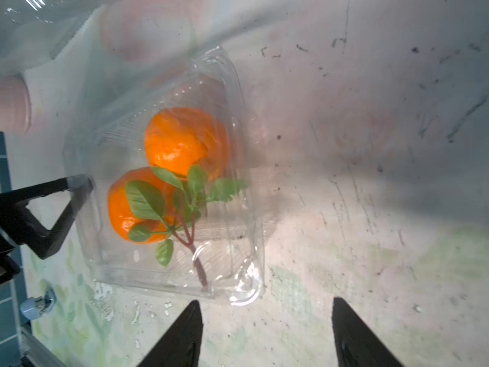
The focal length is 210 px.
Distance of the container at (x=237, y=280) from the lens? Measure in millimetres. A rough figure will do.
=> 197 millimetres
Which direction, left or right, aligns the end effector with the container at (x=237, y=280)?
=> left
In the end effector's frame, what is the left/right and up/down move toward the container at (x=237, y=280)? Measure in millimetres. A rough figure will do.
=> left: 24 millimetres and down: 72 millimetres
